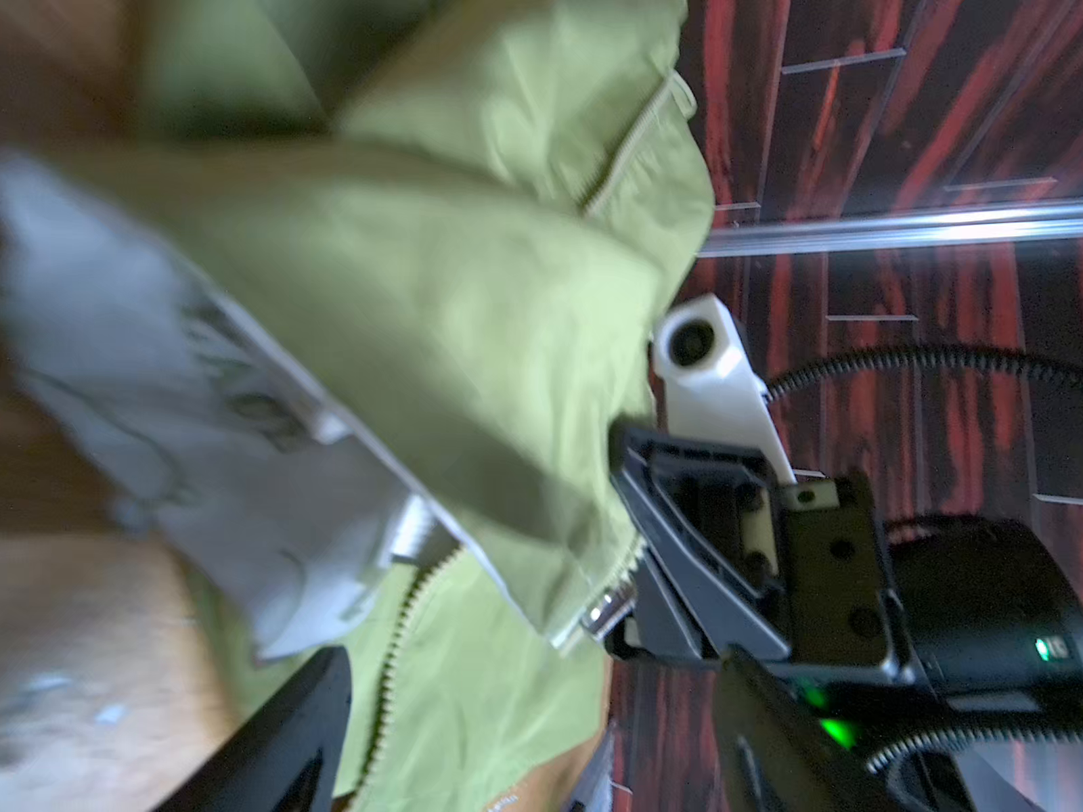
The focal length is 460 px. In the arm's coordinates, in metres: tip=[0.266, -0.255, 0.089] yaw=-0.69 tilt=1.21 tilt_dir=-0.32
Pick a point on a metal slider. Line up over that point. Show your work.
Metal slider: pixel (604, 614)
Spot straight below the gripper: (249, 603)
Offset right in the picture ≈ 0.034 m
Offset up in the picture ≈ -0.003 m
Picture right, in the arm's axes = (cos(yaw), sin(yaw)) = (cos(-0.69), sin(-0.69)) = (0.771, -0.637)
Picture up, in the arm's axes = (-sin(yaw), cos(yaw)) = (0.637, 0.771)
Move = offset right · picture right + offset up · picture up = 0.034 · (0.771, -0.637) + (-0.003) · (0.637, 0.771) = (0.024, -0.024) m
Goal = tip + move = (0.266, -0.255) + (0.024, -0.024) = (0.290, -0.279) m
Distance to move = √(0.024² + (-0.024)²) = 0.034 m
Lined up before moving (within 0.02 m)? 0.034 ≥ 0.02, so no
